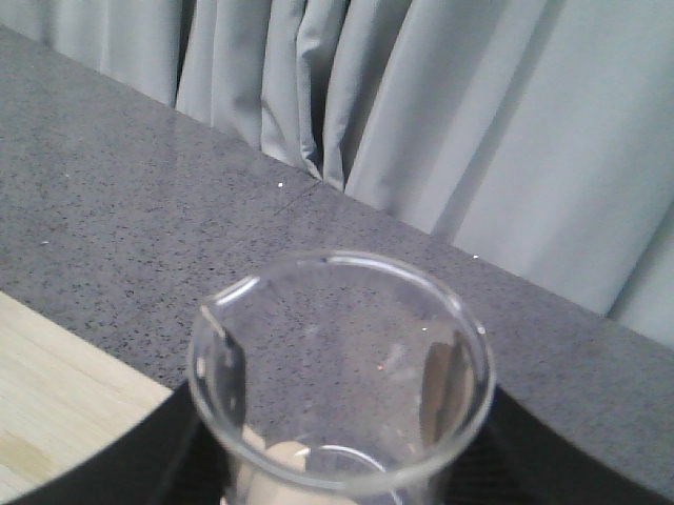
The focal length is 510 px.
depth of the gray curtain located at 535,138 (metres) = 0.502
